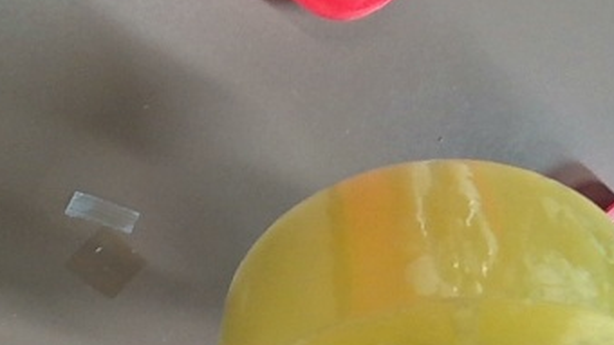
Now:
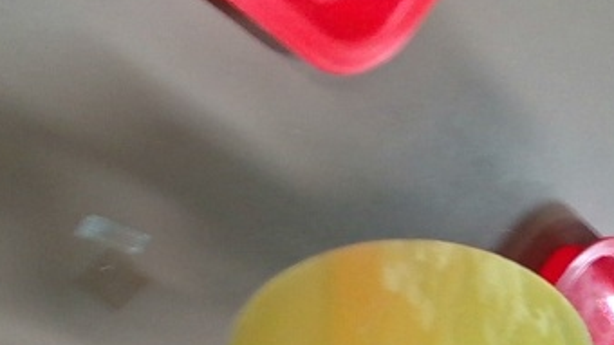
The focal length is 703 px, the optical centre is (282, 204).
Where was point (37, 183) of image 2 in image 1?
[14, 157]
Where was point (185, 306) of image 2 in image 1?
[185, 289]
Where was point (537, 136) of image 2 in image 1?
[550, 91]
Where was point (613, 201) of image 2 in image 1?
out of view
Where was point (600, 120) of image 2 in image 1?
out of view
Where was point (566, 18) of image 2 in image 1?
out of view
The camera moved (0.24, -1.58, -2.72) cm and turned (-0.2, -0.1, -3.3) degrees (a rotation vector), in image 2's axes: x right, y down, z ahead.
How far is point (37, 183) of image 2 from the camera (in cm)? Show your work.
Same point in image 1: (14, 157)
Lens distortion: small
With the camera's turn undone = (14, 157) rotated by (0.2, 0.1, 3.3) degrees = (19, 139)
Parallax in y = 139 - 183 = -44 px
Pixels from centre = 139 - 204 = -65 px
Depth = (focal length · move down - pixels from centre · move ahead) / parallax = (703 · (-1.58) - (-65) · (-2.72)) / (-44) = (-1110.74 - 176.8) / (-44) = -1287.54 / (-44) = 29.3 cm
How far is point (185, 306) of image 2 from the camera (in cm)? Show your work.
Same point in image 1: (185, 289)
Lens distortion: small
With the camera's turn undone = (185, 289) rotated by (0.2, 0.1, 3.3) degrees = (182, 281)
Parallax in y = 281 - 306 = -25 px
Pixels from centre = 281 - 204 = 77 px
Depth = (focal length · move down - pixels from centre · move ahead) / parallax = (703 · (-1.58) - 77 · (-2.72)) / (-25) = (-1110.74 - (-209.44)) / (-25) = -901.3 / (-25) = 36.1 cm
